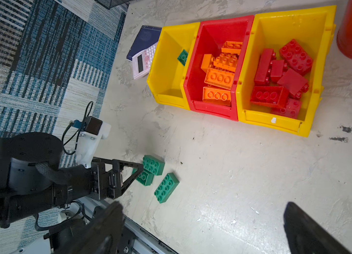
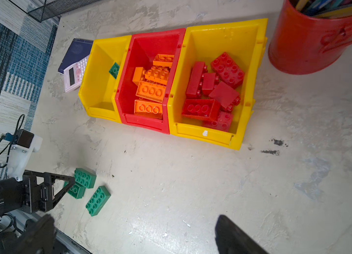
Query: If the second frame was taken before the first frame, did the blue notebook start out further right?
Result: no
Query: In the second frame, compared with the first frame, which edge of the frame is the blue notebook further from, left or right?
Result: right
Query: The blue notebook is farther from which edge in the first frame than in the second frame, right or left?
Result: left
